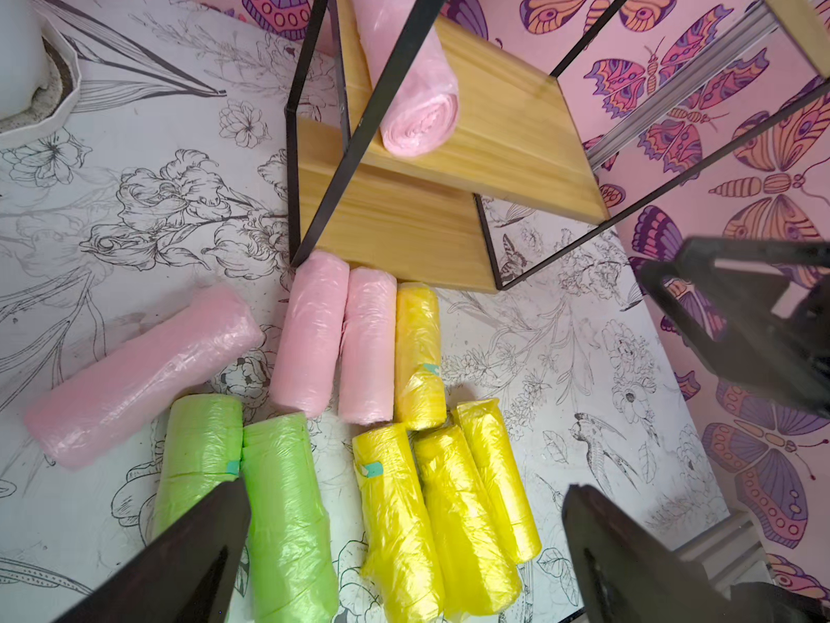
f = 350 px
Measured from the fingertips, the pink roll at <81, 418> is twenty-three centimetres away.
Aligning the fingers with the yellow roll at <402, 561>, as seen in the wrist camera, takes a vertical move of twenty centimetres down.
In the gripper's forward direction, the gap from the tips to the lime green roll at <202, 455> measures ten centimetres.
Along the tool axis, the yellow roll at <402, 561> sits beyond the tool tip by nine centimetres.
